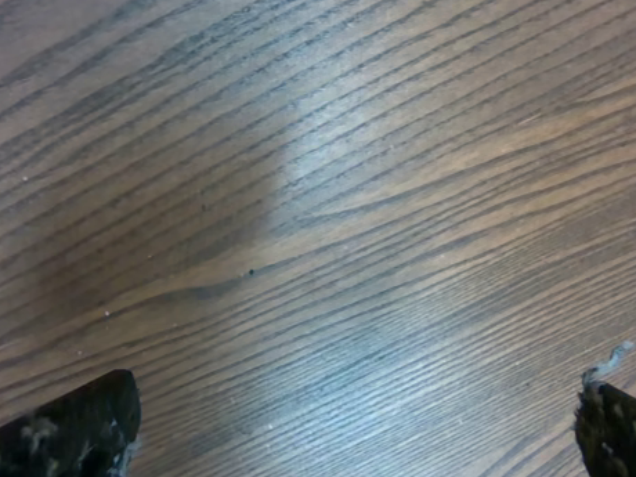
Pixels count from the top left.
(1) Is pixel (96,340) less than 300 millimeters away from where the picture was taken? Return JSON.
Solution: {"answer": true}
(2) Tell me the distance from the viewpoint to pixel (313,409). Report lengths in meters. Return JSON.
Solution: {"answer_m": 0.214}
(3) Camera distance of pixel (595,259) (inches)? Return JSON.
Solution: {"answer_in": 8.7}
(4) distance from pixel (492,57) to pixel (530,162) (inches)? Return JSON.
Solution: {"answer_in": 2.0}
